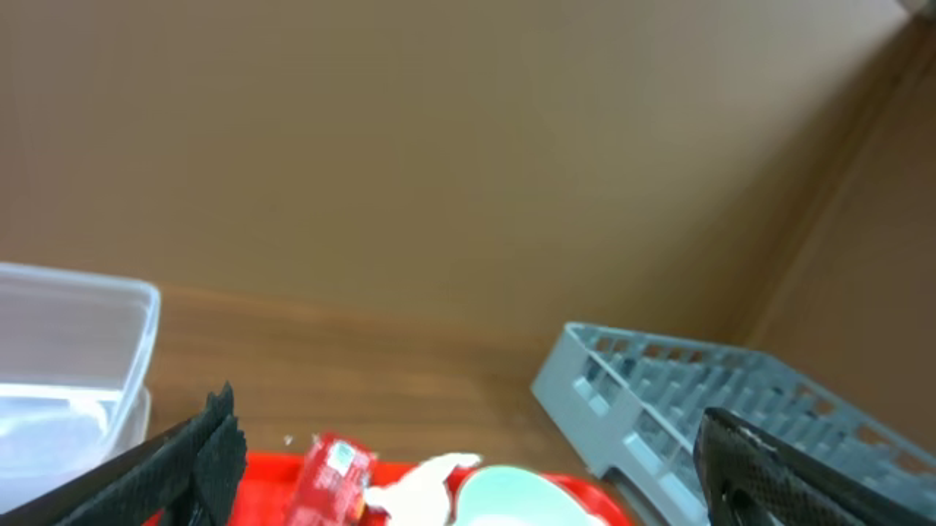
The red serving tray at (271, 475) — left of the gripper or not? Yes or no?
Yes
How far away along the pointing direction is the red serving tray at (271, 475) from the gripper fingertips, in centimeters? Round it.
18
